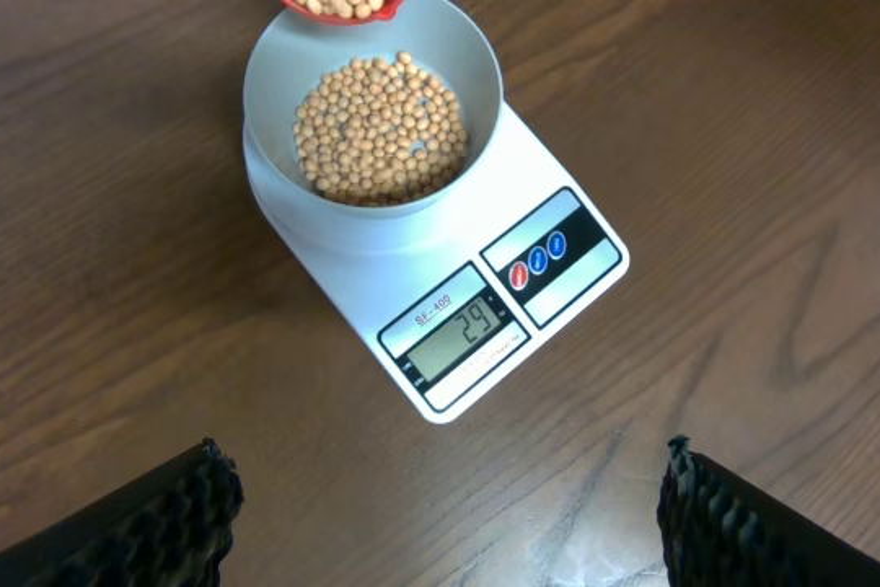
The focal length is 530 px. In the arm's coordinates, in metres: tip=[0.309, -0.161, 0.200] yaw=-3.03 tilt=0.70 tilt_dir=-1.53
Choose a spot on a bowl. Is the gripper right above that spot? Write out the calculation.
Bowl: at (475, 66)
Where the gripper would land: (428, 441)
Gap right in the image ≈ 0.018 m
Gap up in the image ≈ 0.183 m
Image right, in the arm's axes = (cos(yaw), sin(yaw)) = (cos(-3.03), sin(-3.03)) = (-0.994, -0.111)
Image up, in the arm's axes = (-sin(yaw), cos(yaw)) = (0.111, -0.994)
Move = gap right × image right + gap up × image up = 0.018 × (-0.994, -0.111) + 0.183 × (0.111, -0.994) = (0.002, -0.184) m
Target = tip + move = (0.309, -0.161) + (0.002, -0.184) = (0.311, -0.345) m
Length of the move = √(0.002² + (-0.184)²) = 0.184 m
Lined up (within 0.02 m)? 0.184 ≥ 0.02, so no
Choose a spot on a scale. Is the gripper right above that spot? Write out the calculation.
Scale: at (582, 194)
Where the gripper would land: (428, 441)
Gap right in the image ≈ 0.086 m
Gap up in the image ≈ 0.141 m
Image right, in the arm's axes = (cos(yaw), sin(yaw)) = (cos(-3.03), sin(-3.03)) = (-0.994, -0.111)
Image up, in the arm's axes = (-sin(yaw), cos(yaw)) = (0.111, -0.994)
Move = gap right × image right + gap up × image up = 0.086 × (-0.994, -0.111) + 0.141 × (0.111, -0.994) = (-0.070, -0.150) m
Target = tip + move = (0.309, -0.161) + (-0.070, -0.150) = (0.239, -0.311) m
Length of the move = √((-0.070)² + (-0.150)²) = 0.166 m
Lined up (within 0.02 m)? 0.166 ≥ 0.02, so no
